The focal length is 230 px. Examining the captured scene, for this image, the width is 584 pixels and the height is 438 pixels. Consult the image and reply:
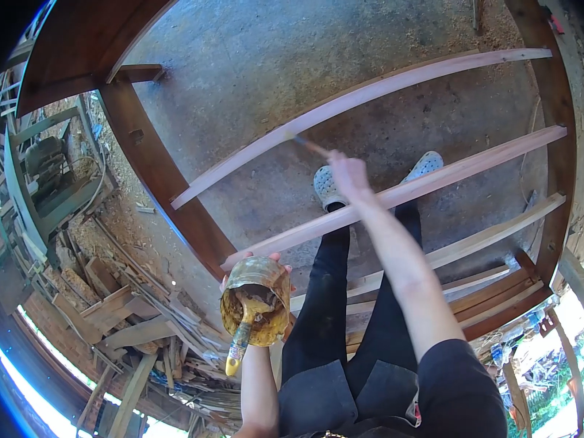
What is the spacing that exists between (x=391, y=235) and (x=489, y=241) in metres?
0.631

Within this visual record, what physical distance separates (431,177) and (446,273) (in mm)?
960

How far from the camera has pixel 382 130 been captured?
84.9 centimetres

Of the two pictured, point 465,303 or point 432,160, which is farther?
point 465,303

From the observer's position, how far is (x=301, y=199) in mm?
1094

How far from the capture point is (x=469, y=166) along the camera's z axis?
522 millimetres

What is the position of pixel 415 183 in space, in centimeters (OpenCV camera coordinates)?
(36.5, -11.0, 59.0)

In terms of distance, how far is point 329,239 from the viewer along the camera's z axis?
83.6 cm

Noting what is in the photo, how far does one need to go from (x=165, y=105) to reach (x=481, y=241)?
1.591 m

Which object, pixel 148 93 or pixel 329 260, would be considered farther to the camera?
pixel 148 93

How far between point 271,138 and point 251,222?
67.9 cm

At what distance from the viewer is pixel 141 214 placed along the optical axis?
1319mm

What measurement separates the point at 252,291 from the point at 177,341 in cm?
262.0

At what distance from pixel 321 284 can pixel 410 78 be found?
0.637 meters

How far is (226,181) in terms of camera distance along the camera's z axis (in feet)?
3.662

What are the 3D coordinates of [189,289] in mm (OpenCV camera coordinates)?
(-842, 564, 1636)

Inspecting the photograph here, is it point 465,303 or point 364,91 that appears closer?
point 364,91

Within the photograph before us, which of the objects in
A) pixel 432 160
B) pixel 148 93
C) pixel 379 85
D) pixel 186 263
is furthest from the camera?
pixel 186 263

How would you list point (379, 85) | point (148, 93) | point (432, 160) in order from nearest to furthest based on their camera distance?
point (379, 85) < point (432, 160) < point (148, 93)

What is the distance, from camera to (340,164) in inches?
20.81

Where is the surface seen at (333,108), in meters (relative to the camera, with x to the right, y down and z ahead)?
(0.104, -0.289, 0.528)

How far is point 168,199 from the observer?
2.534 ft

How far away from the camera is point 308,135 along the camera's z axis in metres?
0.949
